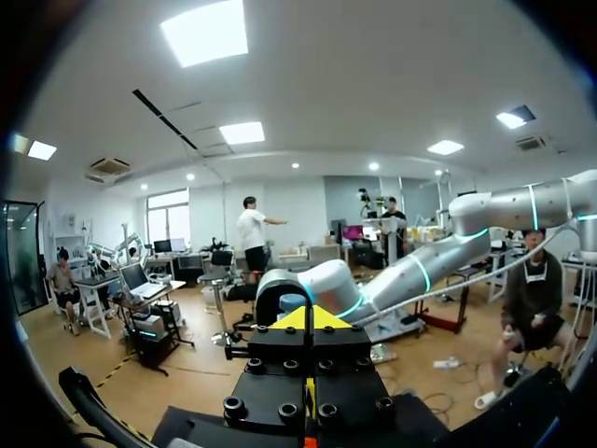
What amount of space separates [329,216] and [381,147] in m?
2.296

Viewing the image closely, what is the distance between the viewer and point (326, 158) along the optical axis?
12.330ft

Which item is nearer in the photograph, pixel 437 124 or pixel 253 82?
pixel 253 82

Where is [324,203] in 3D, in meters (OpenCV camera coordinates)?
(0.420, -0.808, 5.155)

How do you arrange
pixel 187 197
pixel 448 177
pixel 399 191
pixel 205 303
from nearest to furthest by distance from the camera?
pixel 205 303 → pixel 448 177 → pixel 187 197 → pixel 399 191

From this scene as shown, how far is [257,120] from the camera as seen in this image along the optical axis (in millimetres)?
2253

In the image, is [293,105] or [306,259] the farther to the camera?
[306,259]

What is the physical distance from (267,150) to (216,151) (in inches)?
36.03

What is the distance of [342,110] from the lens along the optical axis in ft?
7.090

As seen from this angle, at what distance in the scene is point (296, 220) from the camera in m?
5.013

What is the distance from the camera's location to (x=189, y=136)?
2.233 m

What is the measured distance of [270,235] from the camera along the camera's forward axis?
192.03 inches

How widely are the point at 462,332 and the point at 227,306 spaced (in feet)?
10.941

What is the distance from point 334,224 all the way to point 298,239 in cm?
102.6

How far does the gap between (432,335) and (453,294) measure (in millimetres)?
1387

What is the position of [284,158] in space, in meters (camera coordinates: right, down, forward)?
(-0.444, -1.448, 3.589)

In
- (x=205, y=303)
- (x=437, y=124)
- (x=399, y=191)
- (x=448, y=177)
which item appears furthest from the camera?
(x=399, y=191)

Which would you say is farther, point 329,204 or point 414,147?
point 329,204

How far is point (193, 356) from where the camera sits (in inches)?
59.66

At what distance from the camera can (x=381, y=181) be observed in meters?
5.421

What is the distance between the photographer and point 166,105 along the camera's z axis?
1364mm

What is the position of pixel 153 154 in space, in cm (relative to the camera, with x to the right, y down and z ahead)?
(-259.4, -133.2, 236.8)

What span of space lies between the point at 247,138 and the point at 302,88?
127.5 centimetres
